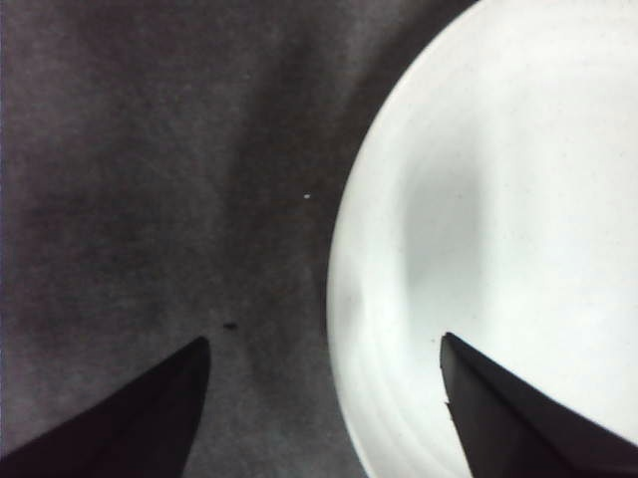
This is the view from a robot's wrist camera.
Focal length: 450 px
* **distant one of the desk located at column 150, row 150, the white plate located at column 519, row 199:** The white plate
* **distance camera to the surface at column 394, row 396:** 14.7 centimetres
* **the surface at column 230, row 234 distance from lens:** 14.1 centimetres
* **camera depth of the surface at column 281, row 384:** 14.8 centimetres
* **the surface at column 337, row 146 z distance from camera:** 14.7 centimetres
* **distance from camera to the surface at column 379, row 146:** 12.7 centimetres
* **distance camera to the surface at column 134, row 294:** 13.7 centimetres
